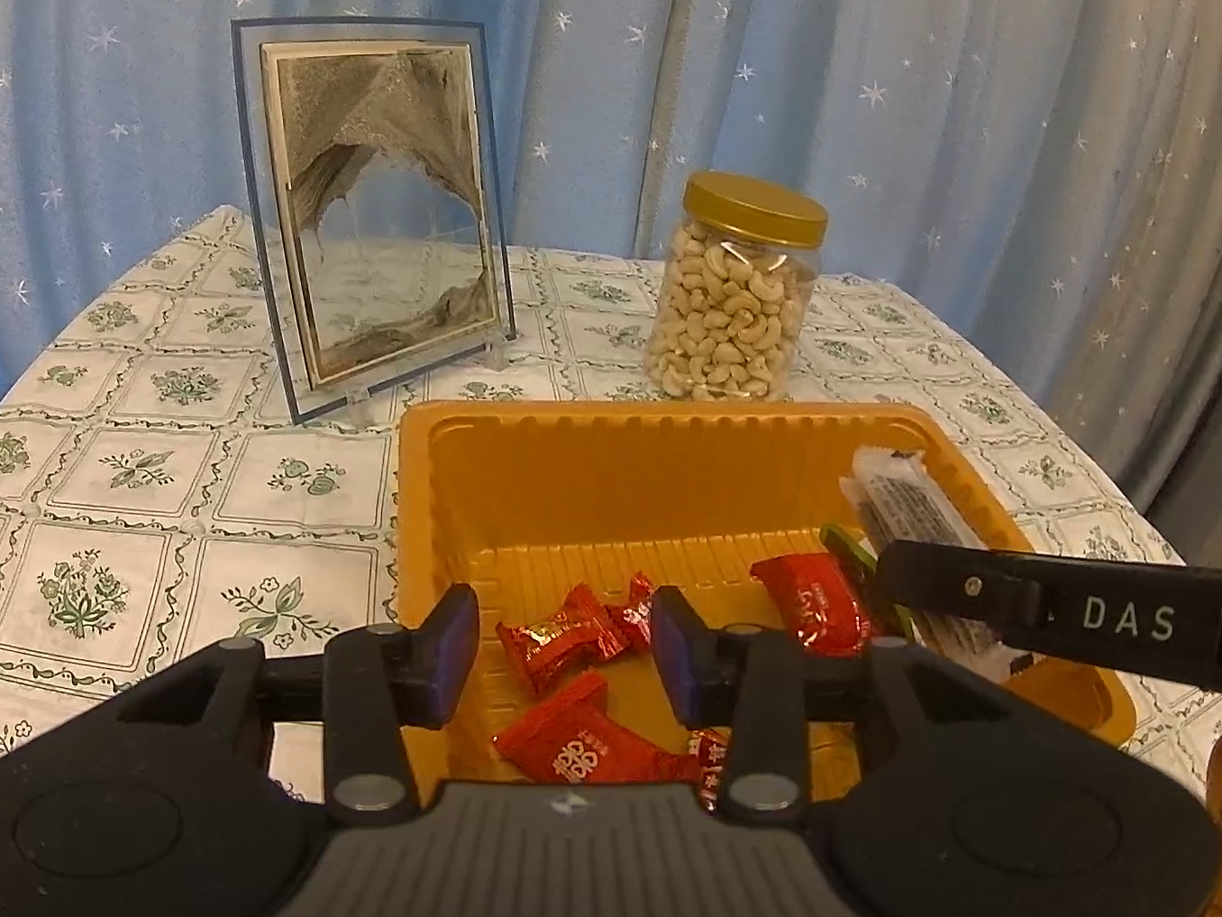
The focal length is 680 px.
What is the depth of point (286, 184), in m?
0.309
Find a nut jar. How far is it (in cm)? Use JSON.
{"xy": [743, 266], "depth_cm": 38.5}
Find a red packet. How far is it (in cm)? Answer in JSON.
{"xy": [807, 588], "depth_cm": 26.9}
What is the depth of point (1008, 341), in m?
0.839
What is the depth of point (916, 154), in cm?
64.7
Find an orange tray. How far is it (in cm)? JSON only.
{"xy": [522, 502], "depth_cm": 30.2}
